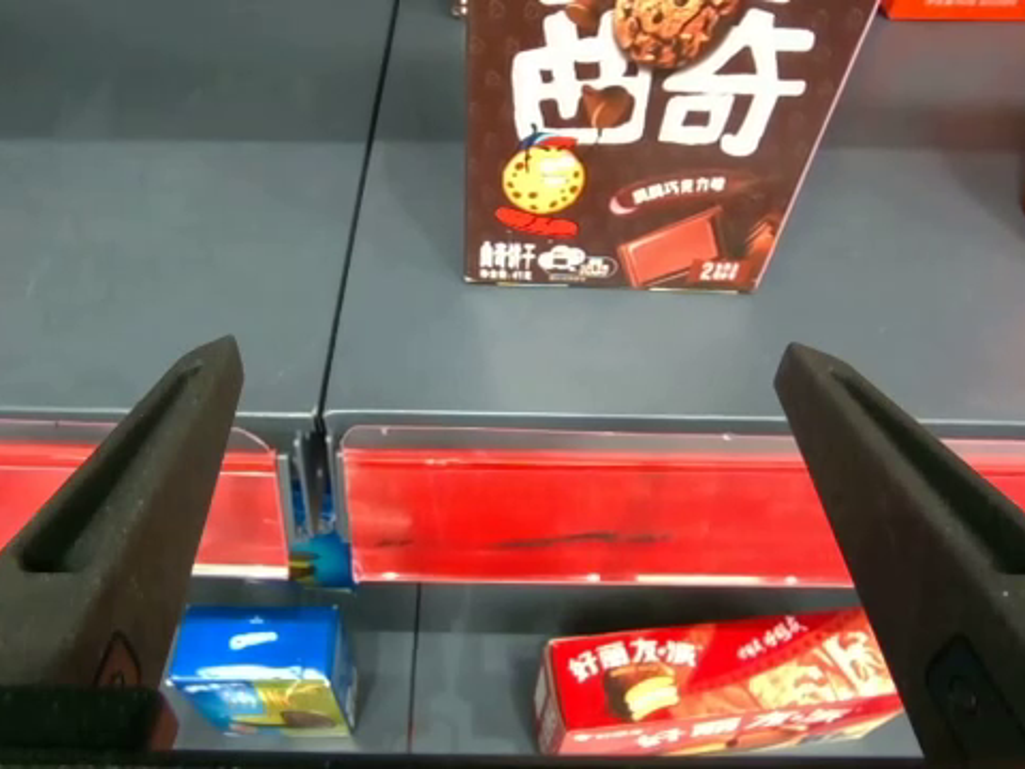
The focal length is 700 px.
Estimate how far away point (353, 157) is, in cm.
28.4
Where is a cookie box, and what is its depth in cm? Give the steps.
Position in the image: (650, 139)
Edge pixels: (464, 146), (816, 146)
Apparent span = 816 - 464 = 352 px
Physical span: about 10.8 cm
Distance = focal length * physical span / apparent span = 700 * 10.8 / 352 = 21.5 cm
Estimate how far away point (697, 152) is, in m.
0.212
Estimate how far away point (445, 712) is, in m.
0.577
